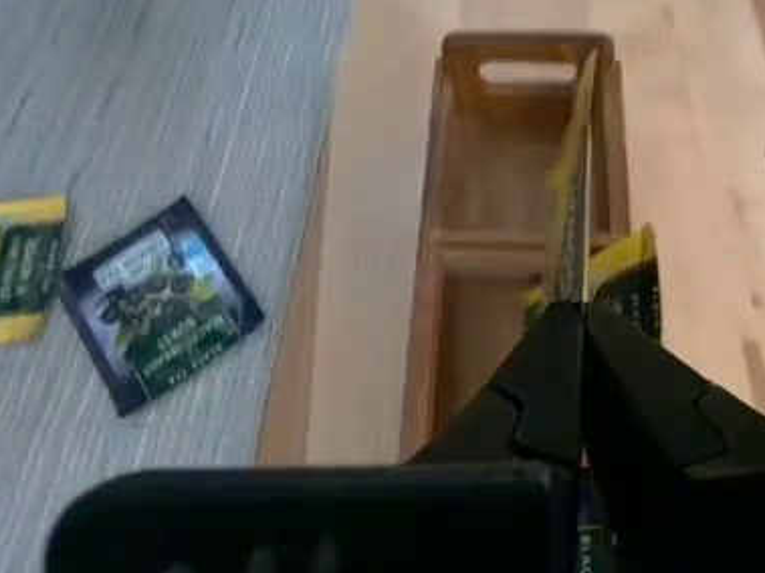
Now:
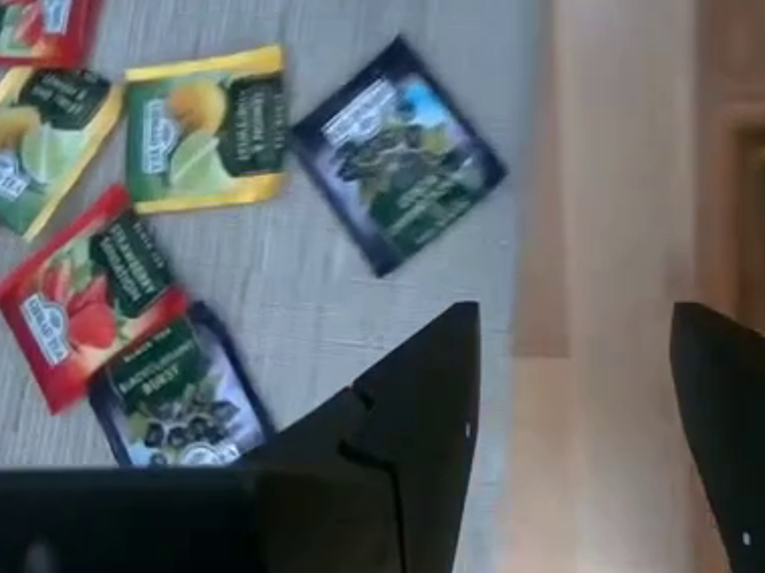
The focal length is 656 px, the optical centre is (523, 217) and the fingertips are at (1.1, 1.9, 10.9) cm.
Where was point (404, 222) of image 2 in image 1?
[159, 363]
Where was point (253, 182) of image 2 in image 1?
[8, 323]
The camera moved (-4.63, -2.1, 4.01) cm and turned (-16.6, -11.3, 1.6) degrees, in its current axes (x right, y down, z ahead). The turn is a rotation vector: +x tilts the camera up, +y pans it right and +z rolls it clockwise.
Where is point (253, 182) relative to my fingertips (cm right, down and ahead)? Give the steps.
Match in image 1: (8, 323)
Lens distortion: too large to triangulate
Depth ≈ 26.7 cm
Right of the camera = (x − centre x) × depth / focal length = (253 − 523) × 26.7 / 656 = -11.0 cm
Down from the camera = (y − centre y) × depth / focal length = (182 − 217) × 26.7 / 656 = -1.4 cm
Offset = (right, down, depth) − fingertips = (-11.0, -1.4, 26.7) − (1.1, 1.9, 10.9) = (-12.1, -3.3, 15.8) cm
Between the fingers? no
